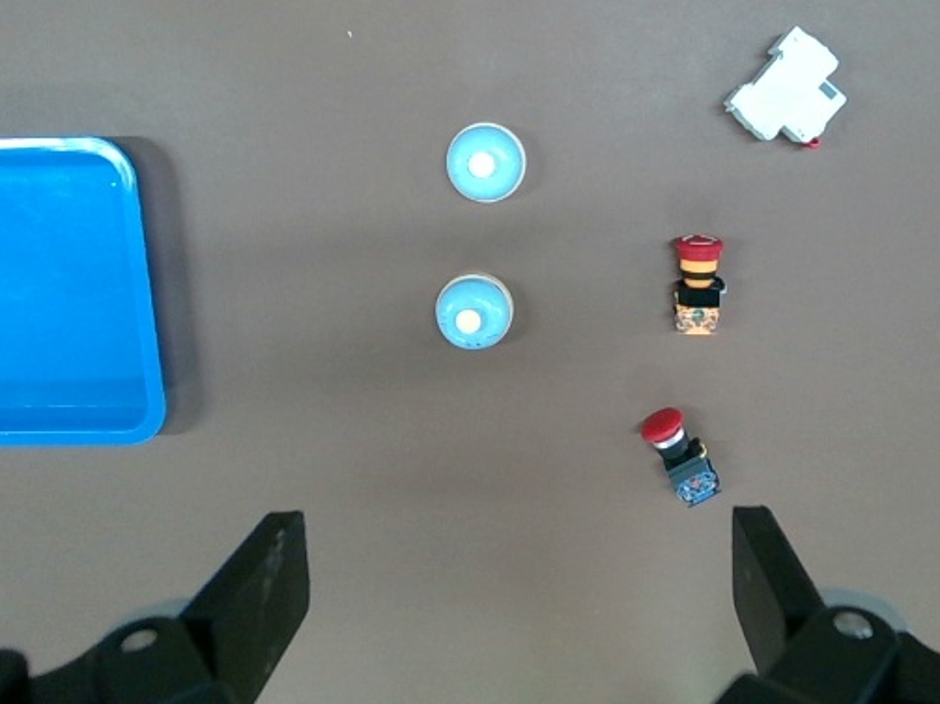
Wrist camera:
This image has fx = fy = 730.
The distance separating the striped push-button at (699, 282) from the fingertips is 435 millimetres.
